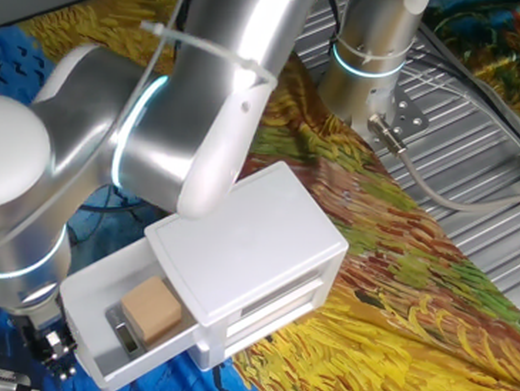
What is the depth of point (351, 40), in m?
1.06
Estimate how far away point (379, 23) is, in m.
1.00
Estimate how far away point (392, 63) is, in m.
1.07
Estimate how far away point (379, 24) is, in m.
1.00
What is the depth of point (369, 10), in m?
1.00
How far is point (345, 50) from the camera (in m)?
1.08
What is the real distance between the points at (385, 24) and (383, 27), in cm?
0.6
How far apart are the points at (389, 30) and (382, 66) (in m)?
0.08
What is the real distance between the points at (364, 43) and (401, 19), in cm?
7.3
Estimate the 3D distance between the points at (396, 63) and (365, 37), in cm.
8.5
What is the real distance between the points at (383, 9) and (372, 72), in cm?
12.8
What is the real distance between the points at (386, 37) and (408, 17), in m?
0.04
